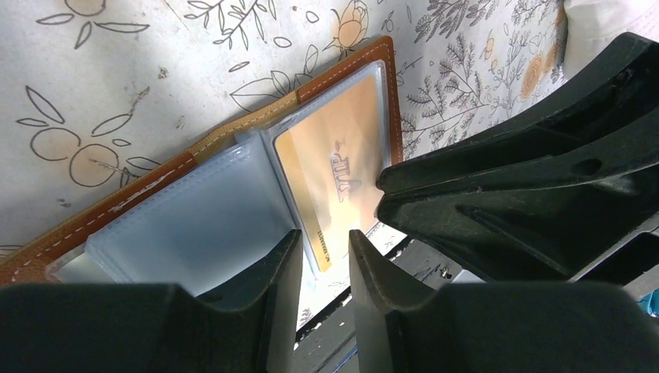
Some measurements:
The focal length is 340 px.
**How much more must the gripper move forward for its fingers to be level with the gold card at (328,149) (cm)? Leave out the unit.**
2.4

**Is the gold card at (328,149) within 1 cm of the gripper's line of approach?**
no

